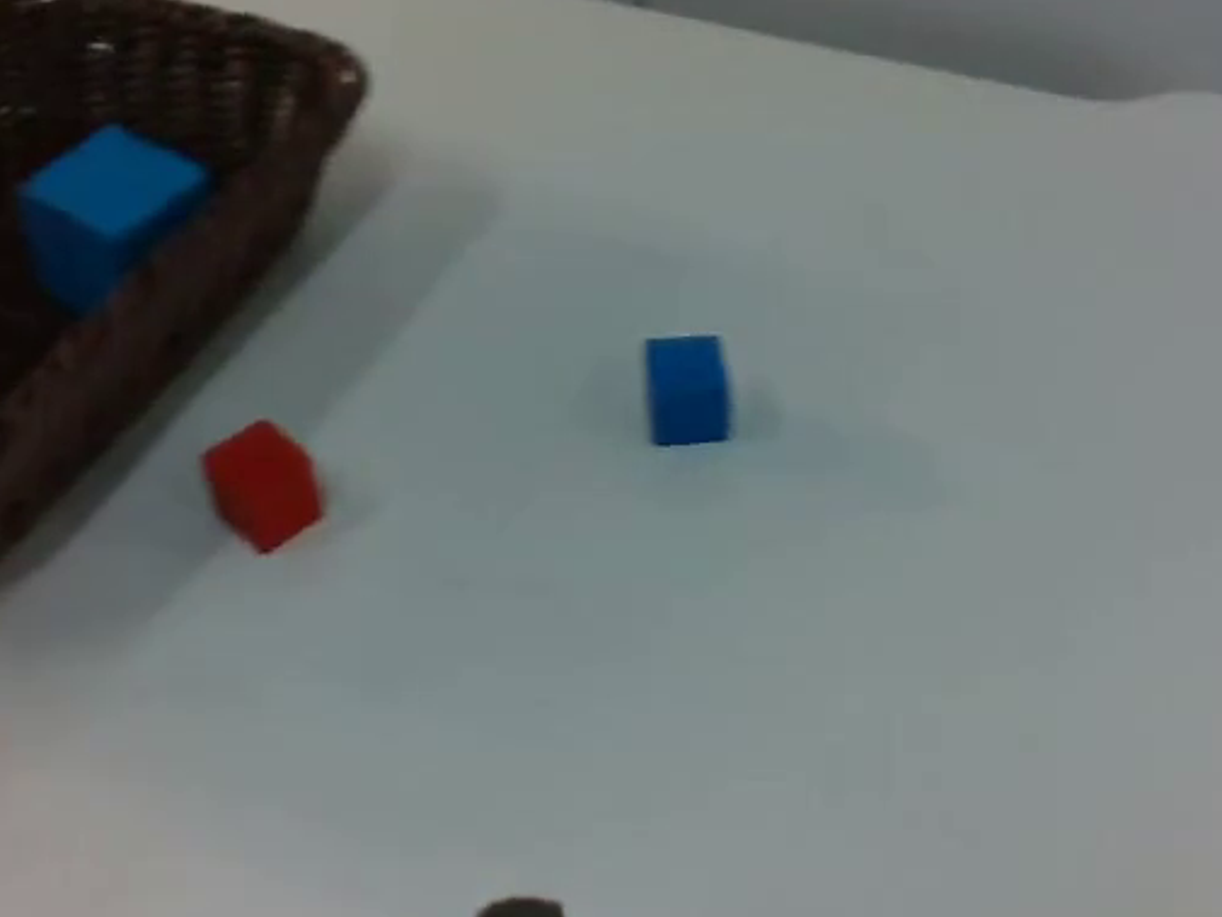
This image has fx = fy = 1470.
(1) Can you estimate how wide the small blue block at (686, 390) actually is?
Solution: That'd be about 31 mm.
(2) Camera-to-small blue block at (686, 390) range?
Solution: About 533 mm from the camera.
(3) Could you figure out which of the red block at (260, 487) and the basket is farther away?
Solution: The basket, by depth.
